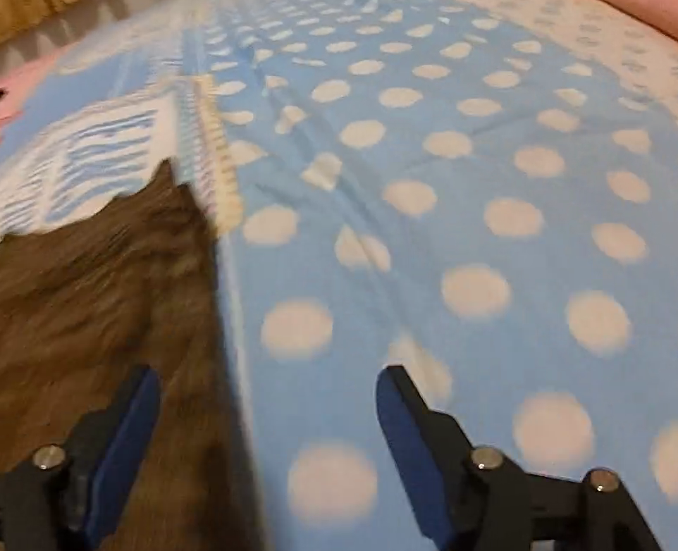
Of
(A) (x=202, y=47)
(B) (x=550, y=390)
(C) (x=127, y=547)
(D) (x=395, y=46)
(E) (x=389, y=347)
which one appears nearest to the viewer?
(C) (x=127, y=547)

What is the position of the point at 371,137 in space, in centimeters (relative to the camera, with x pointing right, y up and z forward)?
(2.4, 9.2, 28.2)

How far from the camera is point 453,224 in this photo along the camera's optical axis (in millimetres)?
217

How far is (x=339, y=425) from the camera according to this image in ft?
0.514

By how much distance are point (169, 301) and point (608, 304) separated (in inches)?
8.20

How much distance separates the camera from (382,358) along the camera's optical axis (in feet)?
0.571

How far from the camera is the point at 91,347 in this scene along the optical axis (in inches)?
7.09

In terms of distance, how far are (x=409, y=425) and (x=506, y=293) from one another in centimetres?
11.1

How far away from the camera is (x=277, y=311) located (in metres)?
0.197

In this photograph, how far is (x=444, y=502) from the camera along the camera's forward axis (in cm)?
7.1

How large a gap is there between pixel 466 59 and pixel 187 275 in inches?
12.36

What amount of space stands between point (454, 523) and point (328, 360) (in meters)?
0.113

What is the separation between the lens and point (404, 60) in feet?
1.192

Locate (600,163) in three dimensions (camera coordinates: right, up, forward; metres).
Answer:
(0.170, 0.068, 0.232)

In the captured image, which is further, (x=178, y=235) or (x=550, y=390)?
(x=178, y=235)

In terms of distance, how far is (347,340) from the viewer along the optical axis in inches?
7.14

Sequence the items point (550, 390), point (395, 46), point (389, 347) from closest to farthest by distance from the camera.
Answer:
point (550, 390)
point (389, 347)
point (395, 46)

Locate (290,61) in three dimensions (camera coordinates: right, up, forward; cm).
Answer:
(-4.4, 22.0, 40.3)

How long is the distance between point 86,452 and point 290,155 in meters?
0.243

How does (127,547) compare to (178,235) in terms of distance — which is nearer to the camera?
(127,547)

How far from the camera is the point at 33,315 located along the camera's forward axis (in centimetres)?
19.7

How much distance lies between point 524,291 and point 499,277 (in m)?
0.014

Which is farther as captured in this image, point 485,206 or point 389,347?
point 485,206
